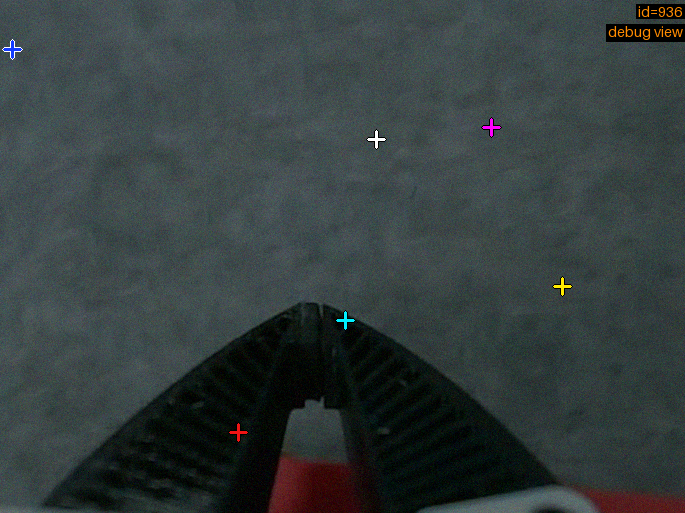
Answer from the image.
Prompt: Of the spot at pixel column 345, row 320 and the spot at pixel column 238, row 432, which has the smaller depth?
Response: The spot at pixel column 238, row 432.

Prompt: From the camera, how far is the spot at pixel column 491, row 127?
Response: ~19.7 cm.

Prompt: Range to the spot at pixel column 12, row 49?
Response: ~22.5 cm.

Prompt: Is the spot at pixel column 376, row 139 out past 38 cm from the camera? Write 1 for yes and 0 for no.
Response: 0

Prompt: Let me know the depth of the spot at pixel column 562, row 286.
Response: ~17.9 cm.

